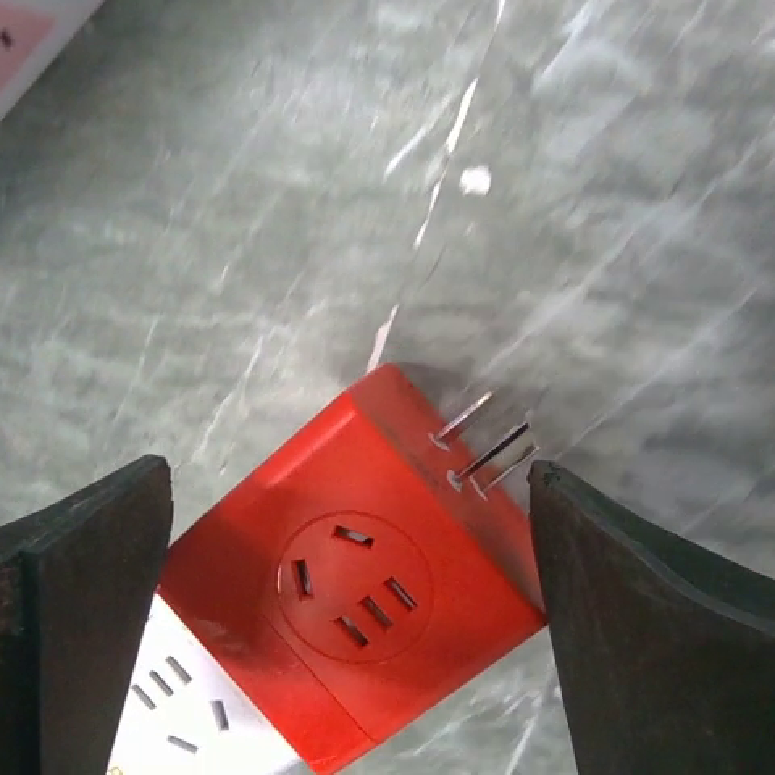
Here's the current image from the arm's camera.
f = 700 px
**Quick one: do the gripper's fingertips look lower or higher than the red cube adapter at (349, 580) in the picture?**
higher

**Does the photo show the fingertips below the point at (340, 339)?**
yes

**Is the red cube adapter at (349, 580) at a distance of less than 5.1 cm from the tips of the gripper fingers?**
yes

